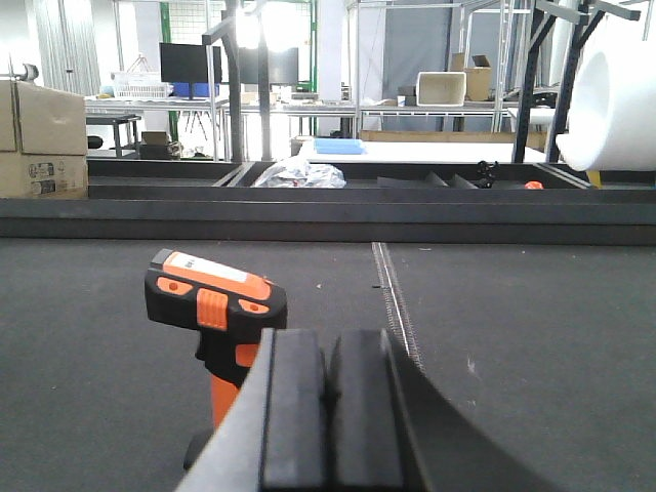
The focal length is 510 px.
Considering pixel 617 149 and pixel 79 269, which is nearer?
pixel 79 269

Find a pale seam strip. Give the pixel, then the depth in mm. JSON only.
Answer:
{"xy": [395, 297], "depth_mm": 744}

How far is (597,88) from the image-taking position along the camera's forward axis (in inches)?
60.73

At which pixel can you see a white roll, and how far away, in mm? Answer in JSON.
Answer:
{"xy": [615, 92], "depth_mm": 1358}

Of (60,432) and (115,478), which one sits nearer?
(115,478)

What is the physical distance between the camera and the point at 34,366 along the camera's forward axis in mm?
570

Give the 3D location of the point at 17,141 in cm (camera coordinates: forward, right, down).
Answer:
(96.9, -58.6, -16.8)

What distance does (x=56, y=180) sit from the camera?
1109mm

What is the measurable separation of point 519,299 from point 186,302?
54.1 cm

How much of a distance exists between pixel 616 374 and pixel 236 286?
441 mm

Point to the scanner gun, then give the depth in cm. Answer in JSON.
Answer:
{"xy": [217, 309], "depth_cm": 35.5}

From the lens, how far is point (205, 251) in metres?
0.929

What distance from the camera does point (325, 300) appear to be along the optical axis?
0.732 m

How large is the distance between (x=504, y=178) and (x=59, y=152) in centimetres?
150.3

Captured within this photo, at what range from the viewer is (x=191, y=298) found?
35.2 cm

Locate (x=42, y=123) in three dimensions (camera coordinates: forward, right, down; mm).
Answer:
(1044, -581, -219)

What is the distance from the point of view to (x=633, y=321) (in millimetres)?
680

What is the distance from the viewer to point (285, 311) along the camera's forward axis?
0.387 metres

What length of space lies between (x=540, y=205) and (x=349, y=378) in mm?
947

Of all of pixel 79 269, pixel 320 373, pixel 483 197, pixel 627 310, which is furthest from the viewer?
pixel 483 197
